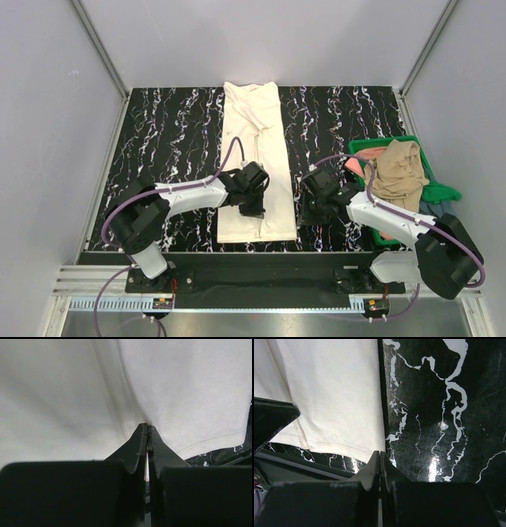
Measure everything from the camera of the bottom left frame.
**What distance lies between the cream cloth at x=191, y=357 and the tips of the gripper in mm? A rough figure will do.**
63 millimeters.

